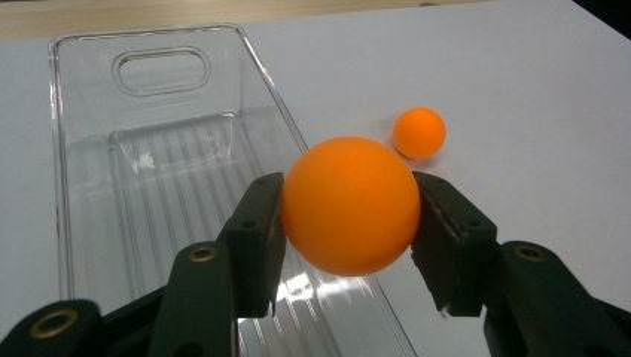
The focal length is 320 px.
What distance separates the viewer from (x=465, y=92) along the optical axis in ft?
1.073

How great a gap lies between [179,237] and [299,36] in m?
0.234

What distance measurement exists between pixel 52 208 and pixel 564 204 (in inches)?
14.53

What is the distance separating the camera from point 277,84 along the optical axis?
28.3 cm

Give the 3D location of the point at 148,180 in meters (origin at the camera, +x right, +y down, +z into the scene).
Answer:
(-0.109, 0.001, 0.210)

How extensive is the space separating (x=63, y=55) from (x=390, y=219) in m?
0.191

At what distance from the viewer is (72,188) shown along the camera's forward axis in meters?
0.197

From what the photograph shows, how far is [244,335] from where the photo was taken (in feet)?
0.560

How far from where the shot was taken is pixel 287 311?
181 mm

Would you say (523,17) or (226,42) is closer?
(226,42)

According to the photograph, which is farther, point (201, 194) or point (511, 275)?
point (201, 194)

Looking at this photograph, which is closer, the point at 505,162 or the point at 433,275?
the point at 433,275

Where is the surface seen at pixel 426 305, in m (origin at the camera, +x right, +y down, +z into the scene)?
(0.067, 0.078, 0.196)

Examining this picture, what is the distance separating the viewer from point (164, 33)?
0.614 ft

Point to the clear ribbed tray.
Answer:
[82, 140]

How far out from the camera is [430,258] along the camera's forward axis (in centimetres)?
7.9

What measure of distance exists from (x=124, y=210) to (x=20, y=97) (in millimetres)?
123

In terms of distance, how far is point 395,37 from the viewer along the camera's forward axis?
359mm
